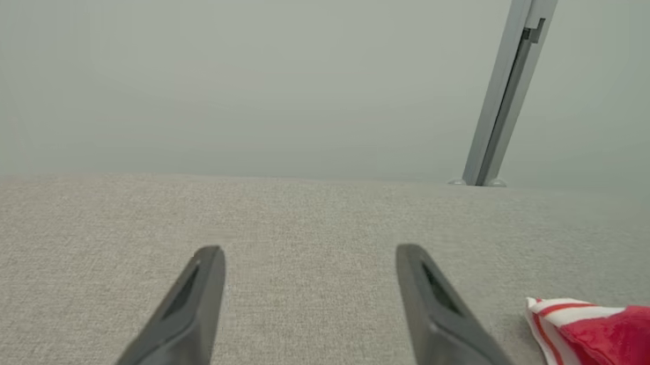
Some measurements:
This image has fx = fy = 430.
Find a vertical post and give the pixel.
Answer:
column 519, row 40
How far is the spot at column 502, row 6 from where the picture was taken?
Answer:
Depth: 64.7 centimetres.
Check which of the spot at column 359, row 363 and the spot at column 242, row 171 is farther from the camera.
Answer:
That's the spot at column 242, row 171.
